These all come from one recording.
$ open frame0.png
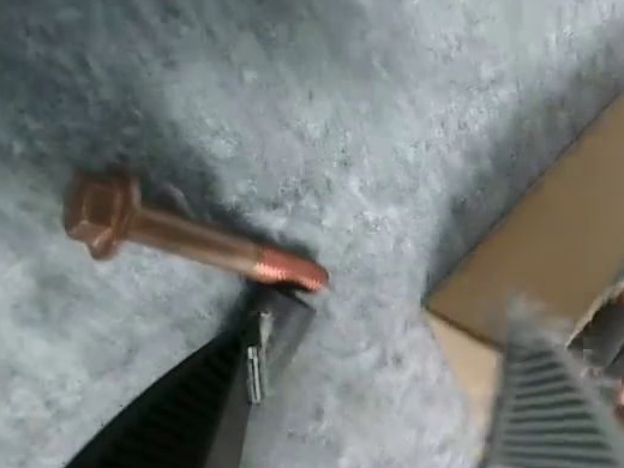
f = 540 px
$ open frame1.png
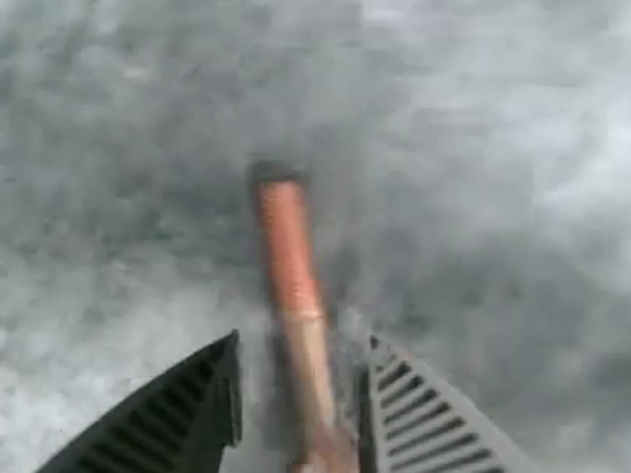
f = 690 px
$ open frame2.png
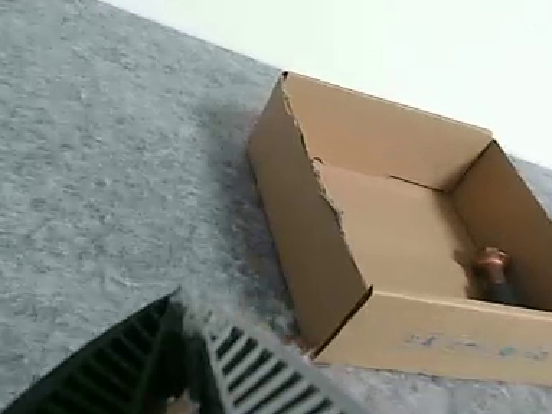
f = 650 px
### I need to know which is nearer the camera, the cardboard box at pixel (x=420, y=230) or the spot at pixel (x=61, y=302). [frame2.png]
the spot at pixel (x=61, y=302)

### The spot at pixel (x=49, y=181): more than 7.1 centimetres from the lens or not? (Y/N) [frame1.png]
Y

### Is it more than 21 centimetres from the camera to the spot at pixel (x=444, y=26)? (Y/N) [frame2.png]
Y

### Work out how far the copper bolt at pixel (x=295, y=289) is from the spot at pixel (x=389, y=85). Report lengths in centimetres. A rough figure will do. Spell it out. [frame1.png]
five centimetres

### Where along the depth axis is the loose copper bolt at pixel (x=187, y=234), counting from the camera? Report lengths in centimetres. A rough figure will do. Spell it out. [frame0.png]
thirteen centimetres

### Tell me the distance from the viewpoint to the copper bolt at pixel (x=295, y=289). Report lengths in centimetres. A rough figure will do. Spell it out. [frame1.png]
fifteen centimetres

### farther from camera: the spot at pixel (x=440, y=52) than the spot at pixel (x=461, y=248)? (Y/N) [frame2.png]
Y

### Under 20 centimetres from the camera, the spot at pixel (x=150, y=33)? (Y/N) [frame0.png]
Y

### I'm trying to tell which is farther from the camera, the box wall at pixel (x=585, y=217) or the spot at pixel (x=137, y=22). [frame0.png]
the box wall at pixel (x=585, y=217)

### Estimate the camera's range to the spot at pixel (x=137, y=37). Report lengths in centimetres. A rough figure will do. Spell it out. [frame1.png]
fourteen centimetres

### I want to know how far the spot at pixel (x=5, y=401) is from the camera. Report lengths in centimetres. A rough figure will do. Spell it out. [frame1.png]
fifteen centimetres

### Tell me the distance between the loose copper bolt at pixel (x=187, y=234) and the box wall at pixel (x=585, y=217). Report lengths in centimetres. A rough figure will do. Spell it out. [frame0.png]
thirteen centimetres

